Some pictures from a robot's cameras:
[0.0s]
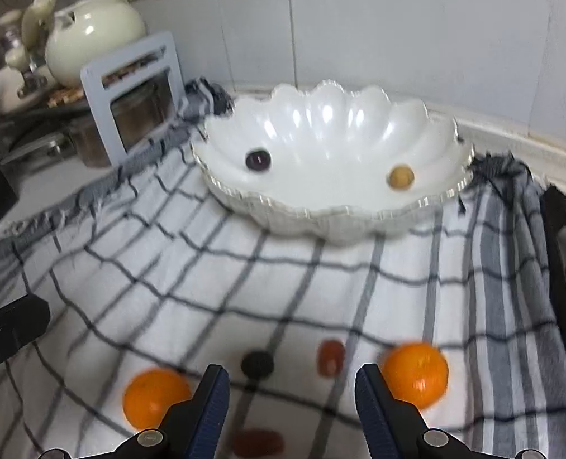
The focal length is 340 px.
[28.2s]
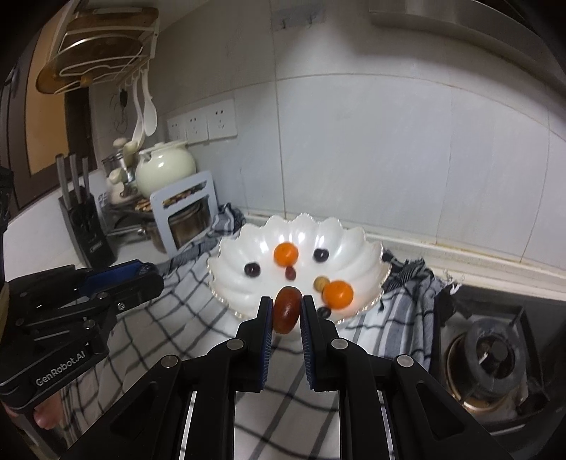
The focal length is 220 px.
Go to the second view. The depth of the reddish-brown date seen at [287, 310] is 117mm.
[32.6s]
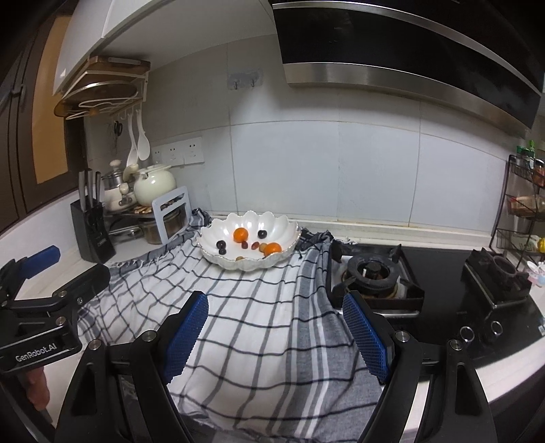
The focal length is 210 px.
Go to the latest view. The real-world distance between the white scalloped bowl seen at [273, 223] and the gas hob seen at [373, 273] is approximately 356mm.
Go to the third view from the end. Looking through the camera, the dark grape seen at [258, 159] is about 378mm away.
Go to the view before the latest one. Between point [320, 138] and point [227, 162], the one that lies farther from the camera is point [227, 162].
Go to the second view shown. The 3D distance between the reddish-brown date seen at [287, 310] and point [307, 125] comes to 367mm.
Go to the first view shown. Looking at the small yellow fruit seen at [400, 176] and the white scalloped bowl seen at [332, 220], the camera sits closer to the white scalloped bowl.
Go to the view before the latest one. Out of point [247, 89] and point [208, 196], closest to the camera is point [247, 89].
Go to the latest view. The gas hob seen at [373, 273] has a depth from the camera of 405mm.
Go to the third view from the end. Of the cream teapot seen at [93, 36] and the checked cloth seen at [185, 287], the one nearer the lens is the checked cloth.
